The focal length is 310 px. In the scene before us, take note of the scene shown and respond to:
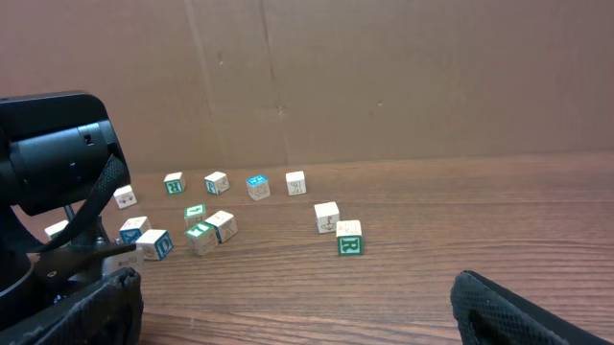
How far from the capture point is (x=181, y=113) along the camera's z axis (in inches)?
26.37

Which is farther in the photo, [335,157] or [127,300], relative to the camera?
[335,157]

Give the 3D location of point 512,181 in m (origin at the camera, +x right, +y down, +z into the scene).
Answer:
(0.328, 0.017, 0.486)

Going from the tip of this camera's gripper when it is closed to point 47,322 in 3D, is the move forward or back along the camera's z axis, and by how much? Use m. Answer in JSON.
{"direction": "back", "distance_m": 0.031}

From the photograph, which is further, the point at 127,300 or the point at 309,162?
the point at 309,162

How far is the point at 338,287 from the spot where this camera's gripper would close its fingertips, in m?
0.263

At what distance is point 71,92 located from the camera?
0.614ft

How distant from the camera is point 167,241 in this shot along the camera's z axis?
17.00 inches

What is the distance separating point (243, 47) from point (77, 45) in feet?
1.236

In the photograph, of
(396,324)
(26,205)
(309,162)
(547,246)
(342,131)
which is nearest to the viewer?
(26,205)

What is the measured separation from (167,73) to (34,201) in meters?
0.523

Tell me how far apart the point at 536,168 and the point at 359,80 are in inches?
13.15

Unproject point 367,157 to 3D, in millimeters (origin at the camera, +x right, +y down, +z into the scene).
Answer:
(129, -27, 630)

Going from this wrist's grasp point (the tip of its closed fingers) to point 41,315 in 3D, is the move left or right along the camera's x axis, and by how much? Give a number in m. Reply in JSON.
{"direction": "left", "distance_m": 0.058}

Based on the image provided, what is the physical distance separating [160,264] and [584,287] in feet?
1.561

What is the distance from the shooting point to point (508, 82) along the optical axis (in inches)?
20.77

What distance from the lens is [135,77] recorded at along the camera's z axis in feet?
2.151

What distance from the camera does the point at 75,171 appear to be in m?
0.185

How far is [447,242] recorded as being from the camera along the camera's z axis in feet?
1.245

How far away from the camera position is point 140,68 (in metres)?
0.645

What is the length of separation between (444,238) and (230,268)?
0.885 ft

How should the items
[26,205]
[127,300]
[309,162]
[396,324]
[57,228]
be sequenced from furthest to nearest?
[309,162] → [57,228] → [396,324] → [26,205] → [127,300]

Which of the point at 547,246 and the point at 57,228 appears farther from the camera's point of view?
the point at 57,228

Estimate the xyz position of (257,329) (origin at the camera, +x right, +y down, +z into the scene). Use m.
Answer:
(-0.046, 0.155, 0.304)

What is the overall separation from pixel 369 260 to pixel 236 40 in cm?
45.8

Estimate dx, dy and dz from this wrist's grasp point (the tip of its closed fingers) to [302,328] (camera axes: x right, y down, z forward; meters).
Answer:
(-0.001, 0.117, 0.204)

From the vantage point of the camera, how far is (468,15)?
1.636 feet
